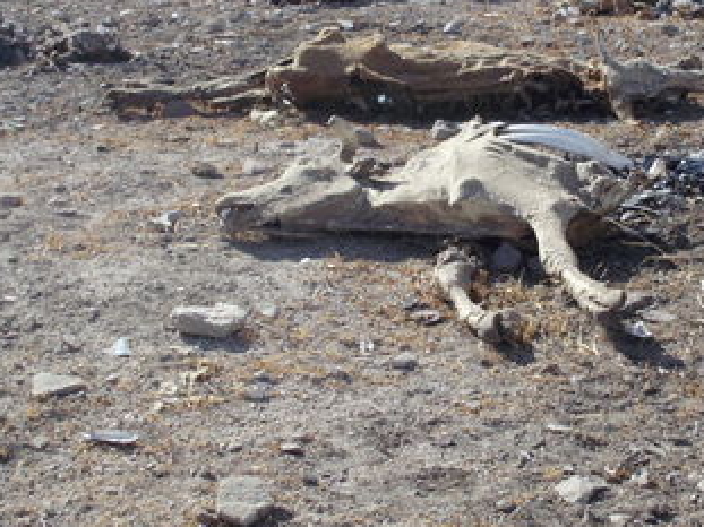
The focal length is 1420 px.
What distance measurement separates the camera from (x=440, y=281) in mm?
4725

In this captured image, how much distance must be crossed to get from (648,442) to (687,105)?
3000mm

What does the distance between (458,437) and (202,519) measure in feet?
2.47

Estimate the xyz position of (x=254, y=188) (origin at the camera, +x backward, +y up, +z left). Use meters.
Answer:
(-5.37, 0.28, 0.37)

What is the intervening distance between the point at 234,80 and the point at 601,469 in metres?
3.99

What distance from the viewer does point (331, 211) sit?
17.2ft

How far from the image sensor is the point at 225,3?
9.61m

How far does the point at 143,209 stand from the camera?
18.6 feet

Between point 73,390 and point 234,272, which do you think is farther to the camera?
point 234,272

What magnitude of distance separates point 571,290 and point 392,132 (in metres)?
2.17

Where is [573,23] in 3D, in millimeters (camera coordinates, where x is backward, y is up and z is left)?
(-8268, 1421, -1314)

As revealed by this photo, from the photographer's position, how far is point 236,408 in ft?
13.4

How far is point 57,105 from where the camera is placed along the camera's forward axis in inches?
293

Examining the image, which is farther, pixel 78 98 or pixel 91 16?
pixel 91 16

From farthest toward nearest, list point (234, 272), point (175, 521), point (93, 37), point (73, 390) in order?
point (93, 37), point (234, 272), point (73, 390), point (175, 521)

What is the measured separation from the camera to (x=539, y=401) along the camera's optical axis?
158 inches

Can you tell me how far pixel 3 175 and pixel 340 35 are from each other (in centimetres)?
194

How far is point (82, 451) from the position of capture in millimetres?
3897

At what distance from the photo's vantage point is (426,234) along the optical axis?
5.14 m

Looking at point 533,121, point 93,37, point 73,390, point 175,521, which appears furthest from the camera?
point 93,37

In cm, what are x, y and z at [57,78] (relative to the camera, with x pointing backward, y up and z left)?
(-796, 104, 164)

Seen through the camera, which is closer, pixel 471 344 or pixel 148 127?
pixel 471 344

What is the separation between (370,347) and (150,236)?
1277mm
